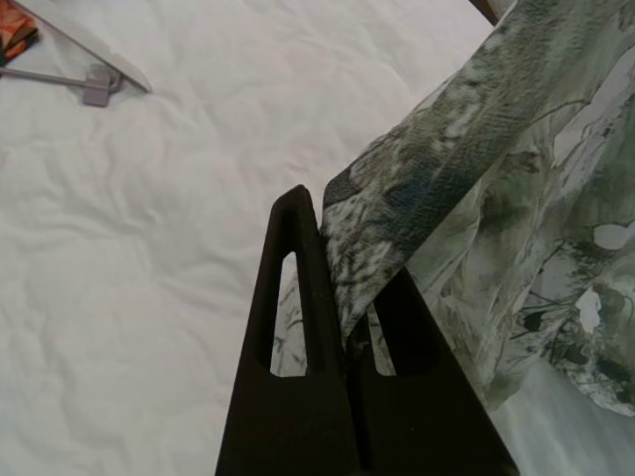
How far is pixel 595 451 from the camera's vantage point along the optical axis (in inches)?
19.79

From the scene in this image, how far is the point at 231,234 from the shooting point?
568 millimetres

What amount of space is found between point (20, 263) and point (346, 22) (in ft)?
1.67

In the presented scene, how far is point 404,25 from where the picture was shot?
77.3 centimetres

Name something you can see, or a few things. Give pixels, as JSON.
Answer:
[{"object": "cloth", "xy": [584, 125]}]

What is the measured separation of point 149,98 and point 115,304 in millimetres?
265

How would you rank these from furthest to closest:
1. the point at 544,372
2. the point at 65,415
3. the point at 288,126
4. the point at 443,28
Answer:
the point at 443,28 > the point at 288,126 > the point at 544,372 > the point at 65,415

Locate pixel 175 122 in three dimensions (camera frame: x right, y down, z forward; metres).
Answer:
(-0.163, -0.132, 0.633)

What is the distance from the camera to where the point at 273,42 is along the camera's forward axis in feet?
2.36

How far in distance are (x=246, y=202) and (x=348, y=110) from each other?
18.1cm

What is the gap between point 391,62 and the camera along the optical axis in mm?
731

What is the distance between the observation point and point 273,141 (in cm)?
63.8

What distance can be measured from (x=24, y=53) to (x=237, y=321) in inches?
16.83

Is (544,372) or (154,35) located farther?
(154,35)

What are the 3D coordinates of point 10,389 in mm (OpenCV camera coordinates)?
(-257, 127, 453)

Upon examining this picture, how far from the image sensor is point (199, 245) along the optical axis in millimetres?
556

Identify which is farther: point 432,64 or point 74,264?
point 432,64

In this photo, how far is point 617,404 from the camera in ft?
1.70
